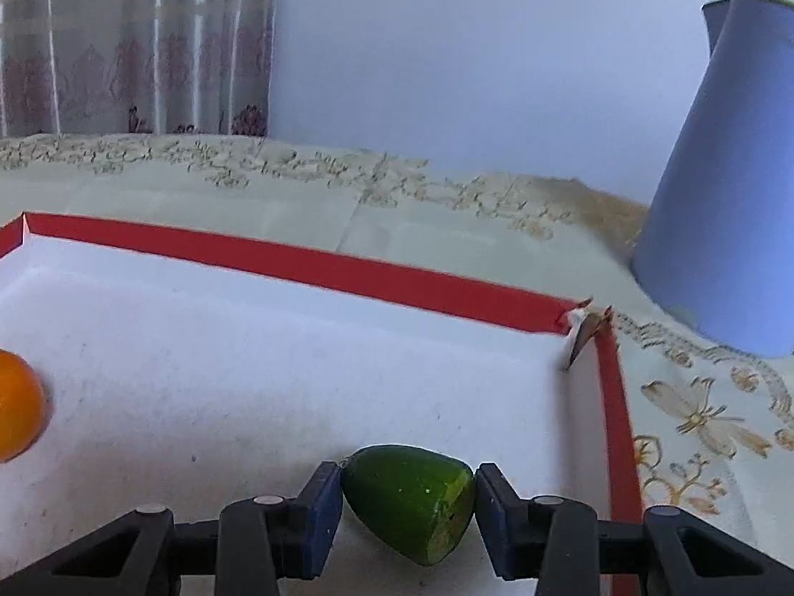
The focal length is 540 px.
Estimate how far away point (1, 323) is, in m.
0.213
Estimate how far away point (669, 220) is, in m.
0.313
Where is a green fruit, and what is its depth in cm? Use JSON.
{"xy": [414, 495], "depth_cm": 12.9}
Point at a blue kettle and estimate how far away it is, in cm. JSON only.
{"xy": [755, 218], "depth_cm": 26.3}
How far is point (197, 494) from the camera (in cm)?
16.4
